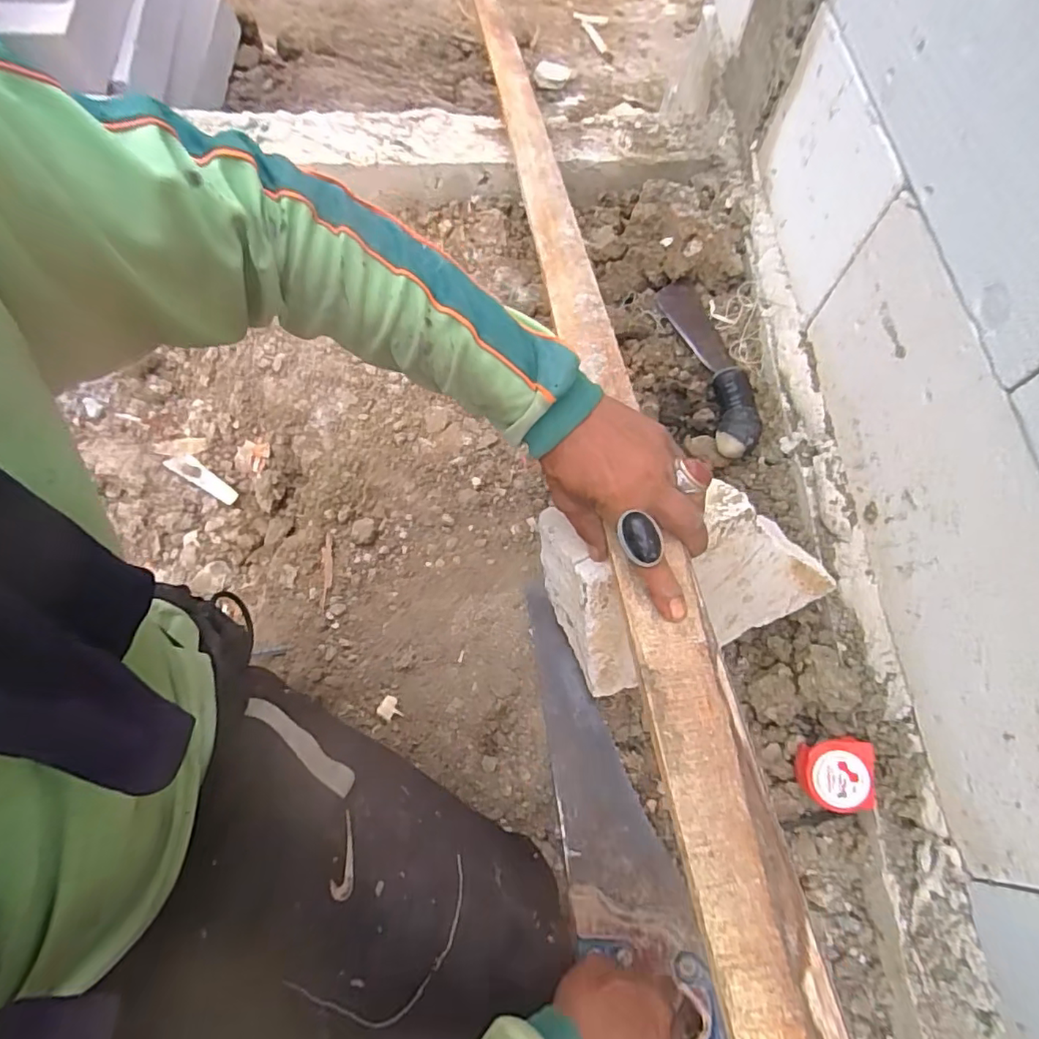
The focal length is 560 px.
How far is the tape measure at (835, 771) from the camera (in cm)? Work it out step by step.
Edge pixels: (795, 776), (875, 776)
True span ~ 7.6 cm
Span in the image = 875 - 795 = 80 px
Depth = focal length * true span / span in the image = 560 * 7.6 / 80 = 53.2 cm
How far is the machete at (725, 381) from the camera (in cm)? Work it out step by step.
Edge pixels: (676, 283), (748, 454)
True span ~ 25.3 cm
Span in the image = sqrt((748 - 676)**2 + (454 - 283)**2) = 186 px
Depth = focal length * true span / span in the image = 560 * 25.3 / 186 = 76.2 cm
